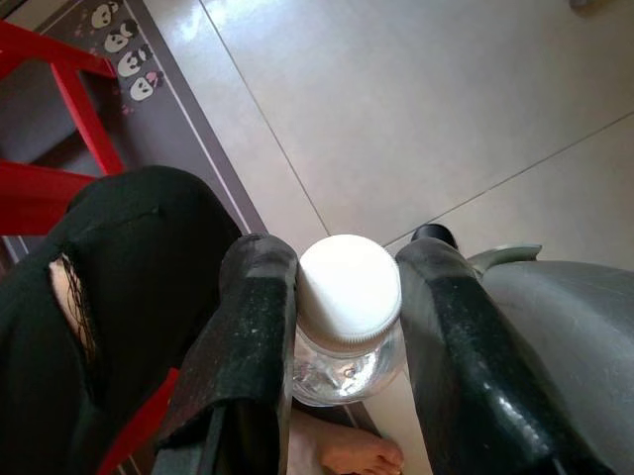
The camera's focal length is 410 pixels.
> I'd like the distance from the camera to the white cap at (349, 294).
Around 92 millimetres.
> How far back from the lens is the point at (571, 239)?
Around 570 millimetres.
> I'd like the distance from the camera to the point at (271, 301).
Around 67 millimetres.
> What's the depth of the point at (496, 191) in this frame?
Around 586 millimetres.
> Which object has the greater depth, the point at (251, 329) or the point at (152, 26)?
The point at (152, 26).
